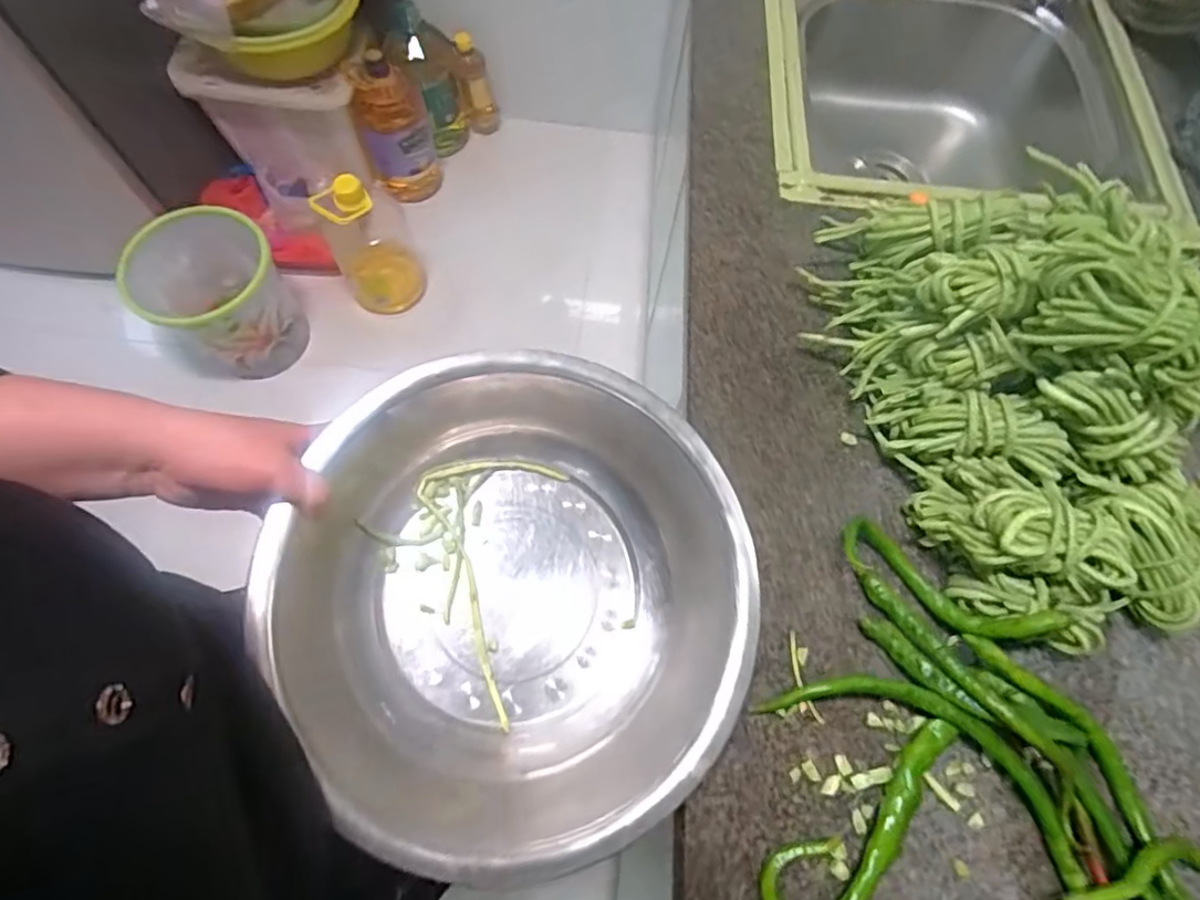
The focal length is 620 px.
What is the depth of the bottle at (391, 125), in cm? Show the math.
Endpoints: (368, 50), (419, 202)
Actual span ≈ 35.4 cm
Span in the image = √((419 − 368)² + (202 − 50)²) = 160 px
Depth = focal length × actual span ÷ span in the image = 620 × 35.4 ÷ 160 = 137.2 cm
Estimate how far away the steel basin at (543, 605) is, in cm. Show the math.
Endpoints: (502, 356), (502, 886)
Actual span ≈ 37.1 cm
Span in the image = 886 − 356 = 530 px
Depth = focal length × actual span ÷ span in the image = 620 × 37.1 ÷ 530 = 43.4 cm
